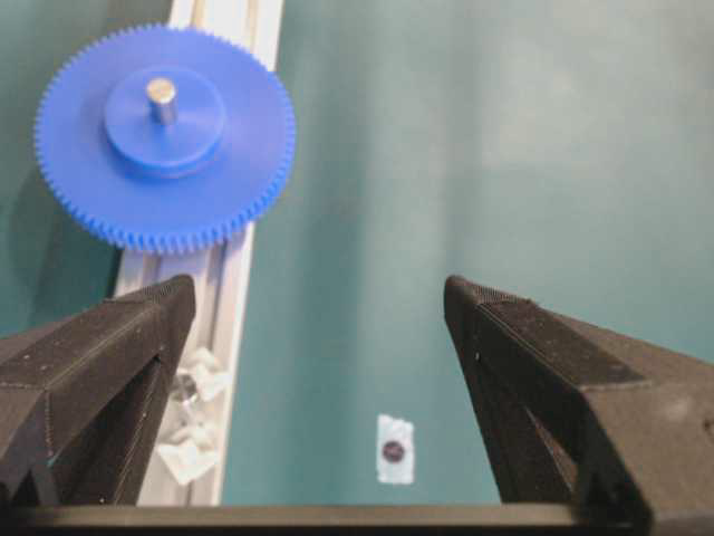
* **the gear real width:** 11.8 centimetres
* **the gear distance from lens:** 32.1 centimetres
